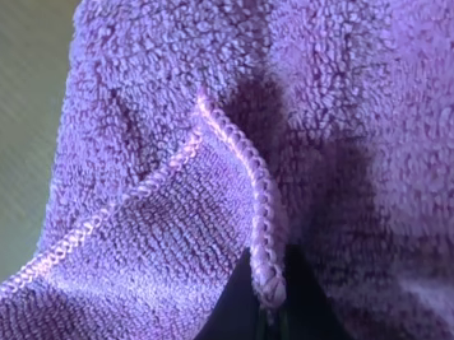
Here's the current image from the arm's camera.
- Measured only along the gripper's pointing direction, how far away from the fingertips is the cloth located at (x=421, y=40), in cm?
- 2.0 cm
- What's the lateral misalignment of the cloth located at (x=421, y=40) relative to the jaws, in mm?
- 34 mm right
